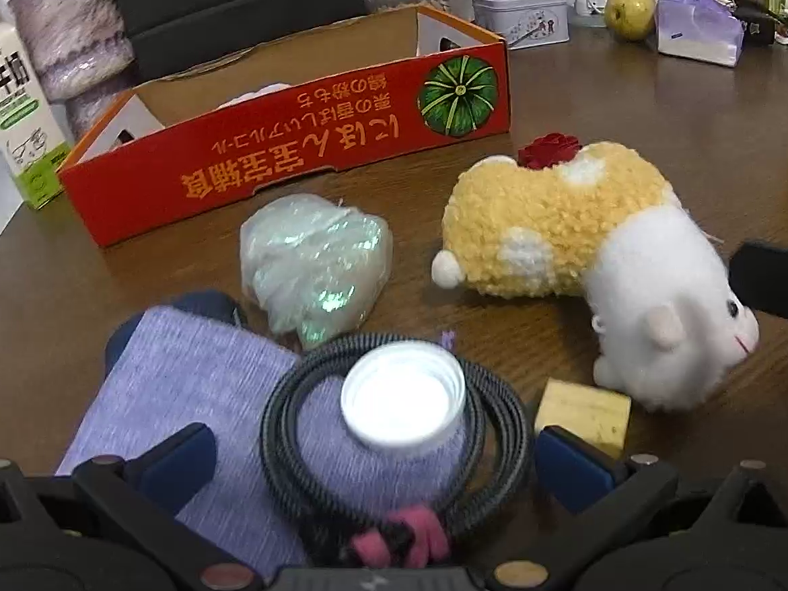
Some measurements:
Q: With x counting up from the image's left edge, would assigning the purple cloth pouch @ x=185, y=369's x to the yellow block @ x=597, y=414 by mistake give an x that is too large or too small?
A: Too small
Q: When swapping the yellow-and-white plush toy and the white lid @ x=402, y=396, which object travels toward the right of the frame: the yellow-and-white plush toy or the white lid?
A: The white lid
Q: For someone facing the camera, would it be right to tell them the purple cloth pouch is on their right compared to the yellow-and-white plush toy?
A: Yes
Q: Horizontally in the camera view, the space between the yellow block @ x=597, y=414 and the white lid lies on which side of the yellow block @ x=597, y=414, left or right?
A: Left
